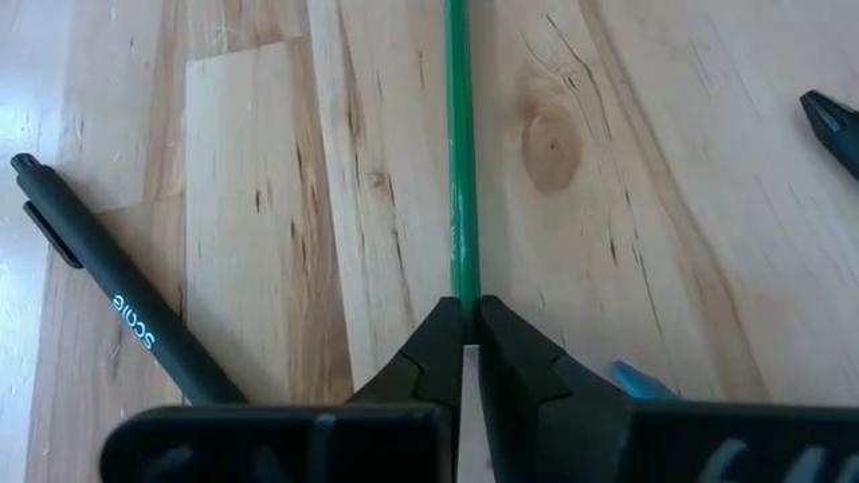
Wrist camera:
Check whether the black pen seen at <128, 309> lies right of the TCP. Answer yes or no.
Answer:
no
